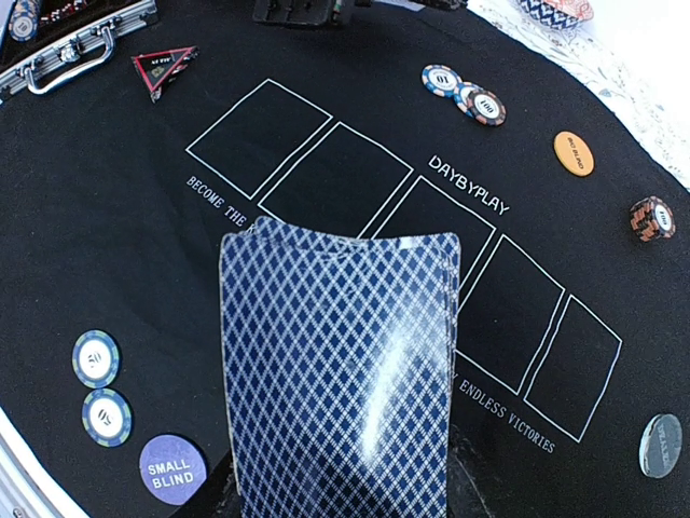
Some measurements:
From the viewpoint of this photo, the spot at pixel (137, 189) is twenty-four centimetres away.
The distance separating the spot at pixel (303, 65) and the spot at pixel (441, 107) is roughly thirteen centimetres.
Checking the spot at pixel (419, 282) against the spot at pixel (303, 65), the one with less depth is the spot at pixel (419, 282).
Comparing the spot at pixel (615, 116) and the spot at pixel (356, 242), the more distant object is the spot at pixel (615, 116).
